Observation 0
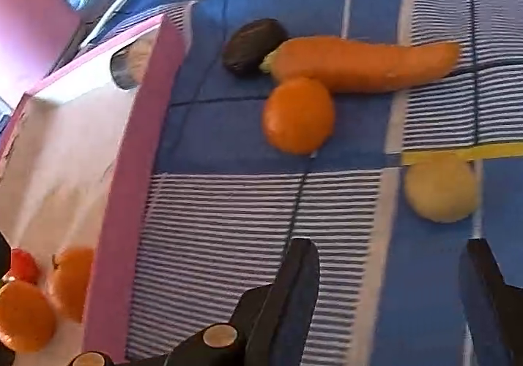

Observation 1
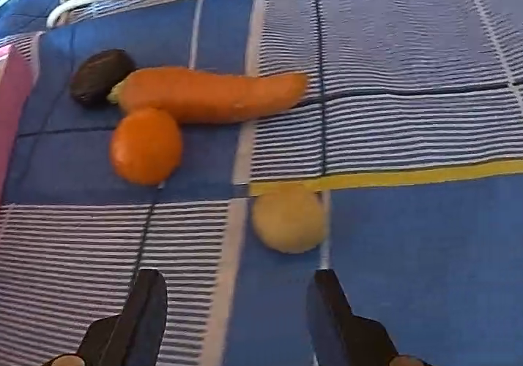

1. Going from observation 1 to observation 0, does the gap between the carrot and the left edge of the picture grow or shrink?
grow
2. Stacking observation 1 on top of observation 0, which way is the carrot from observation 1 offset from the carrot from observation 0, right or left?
left
